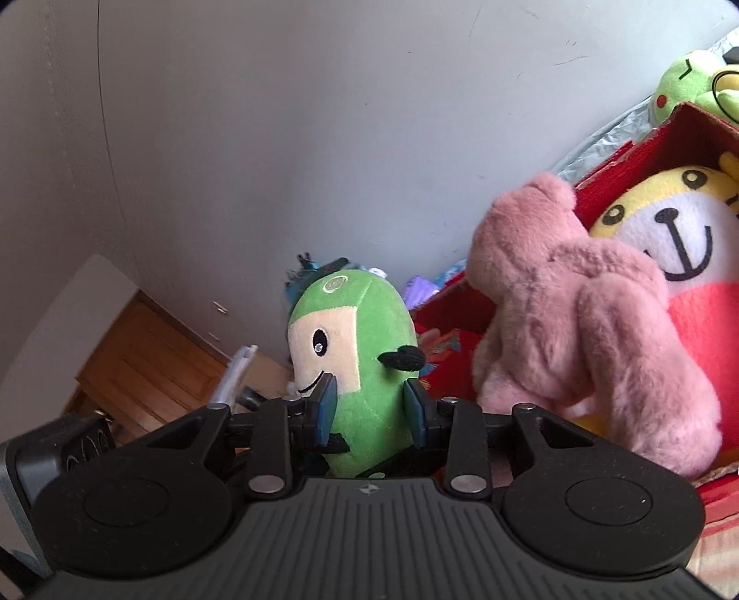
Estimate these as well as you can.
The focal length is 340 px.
Of the spot at pixel (393, 81) and the spot at pixel (137, 267), the more remote from the camera is the spot at pixel (137, 267).
The spot at pixel (116, 312) appears at a camera distance of 210.3 cm.
Relative to the camera, the spot at pixel (615, 236) sits at a depth of 12.9 cm.
The extra depth of the spot at pixel (201, 297) over the spot at pixel (131, 124) is 78.9 cm.
The actual distance between the spot at pixel (137, 267) and the spot at pixel (201, 297) is close to 59.0 cm.
The spot at pixel (331, 244) has a depth from the camera of 89.9 cm.
